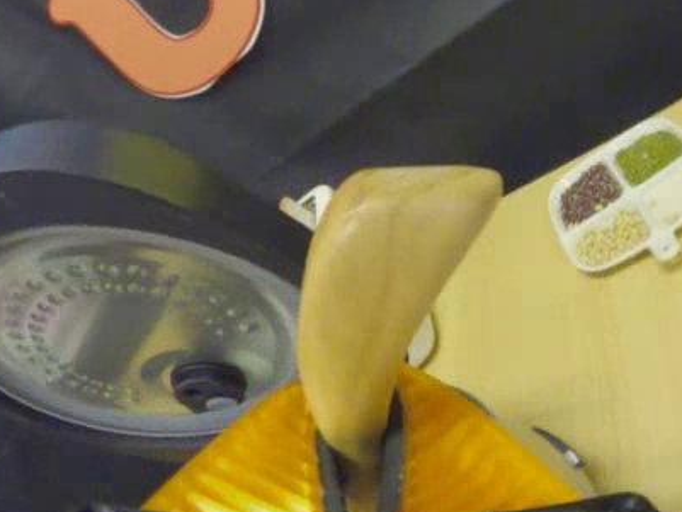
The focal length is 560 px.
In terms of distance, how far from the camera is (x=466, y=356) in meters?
0.54

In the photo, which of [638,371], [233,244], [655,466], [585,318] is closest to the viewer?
[233,244]

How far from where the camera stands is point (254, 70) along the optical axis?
2.152 ft

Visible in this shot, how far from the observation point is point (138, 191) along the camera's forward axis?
0.13 m

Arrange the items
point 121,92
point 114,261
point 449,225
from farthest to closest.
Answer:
1. point 121,92
2. point 114,261
3. point 449,225

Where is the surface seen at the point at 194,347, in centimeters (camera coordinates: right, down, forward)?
(-5.8, 4.4, 21.2)

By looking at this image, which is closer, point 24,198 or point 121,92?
point 24,198

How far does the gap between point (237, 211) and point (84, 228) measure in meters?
0.04

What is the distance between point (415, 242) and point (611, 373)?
38.7 centimetres

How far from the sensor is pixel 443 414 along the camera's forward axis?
119 mm

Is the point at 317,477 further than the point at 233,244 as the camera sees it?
No

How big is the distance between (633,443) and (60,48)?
0.88m

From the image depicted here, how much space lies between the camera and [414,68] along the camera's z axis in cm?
61.9

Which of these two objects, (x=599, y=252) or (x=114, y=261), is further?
(x=599, y=252)

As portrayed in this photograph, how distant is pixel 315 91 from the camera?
0.66m

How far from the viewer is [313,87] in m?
0.66

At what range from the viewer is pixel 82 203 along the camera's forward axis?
13.2cm

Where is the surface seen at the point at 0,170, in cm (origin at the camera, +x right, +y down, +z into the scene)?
(-9.0, -2.1, 12.2)

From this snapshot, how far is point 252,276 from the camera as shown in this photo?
171mm

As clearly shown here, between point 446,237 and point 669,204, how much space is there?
44.9cm

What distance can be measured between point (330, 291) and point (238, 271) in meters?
0.08

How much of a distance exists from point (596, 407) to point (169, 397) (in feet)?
1.05

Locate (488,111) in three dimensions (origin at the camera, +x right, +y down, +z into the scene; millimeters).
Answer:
(187, -200, 639)
